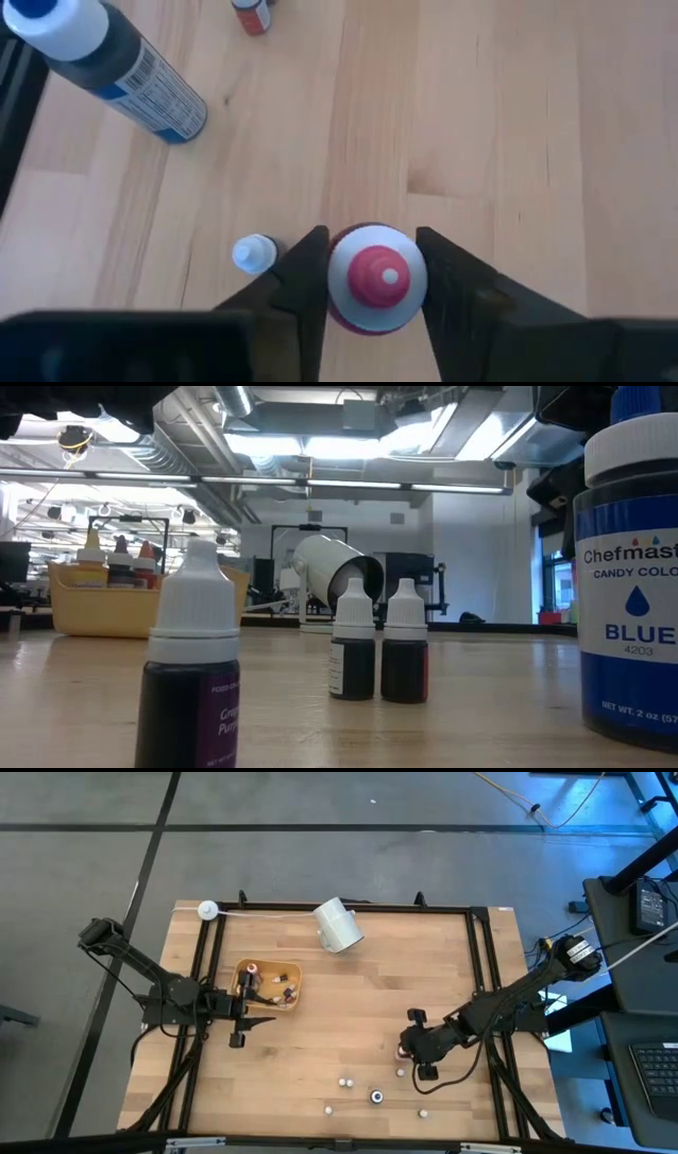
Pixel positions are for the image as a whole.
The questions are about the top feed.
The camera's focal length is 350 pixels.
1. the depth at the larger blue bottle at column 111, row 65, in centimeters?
approximately 12.8 centimeters
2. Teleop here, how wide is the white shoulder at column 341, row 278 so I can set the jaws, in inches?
approximately 1.0 inches
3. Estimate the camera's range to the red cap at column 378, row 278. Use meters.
approximately 0.080 meters
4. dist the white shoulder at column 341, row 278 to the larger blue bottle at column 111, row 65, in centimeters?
approximately 11.8 centimeters
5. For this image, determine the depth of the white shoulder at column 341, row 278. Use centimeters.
approximately 8.5 centimeters
